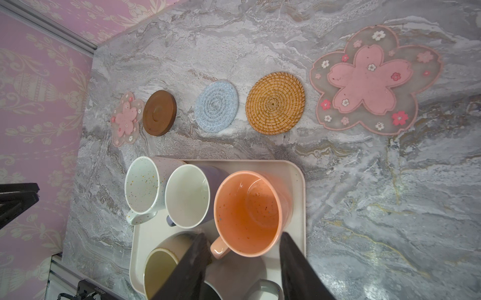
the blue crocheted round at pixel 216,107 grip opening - 108 mm
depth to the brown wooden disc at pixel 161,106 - 422 mm
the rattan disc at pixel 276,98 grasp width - 104 mm
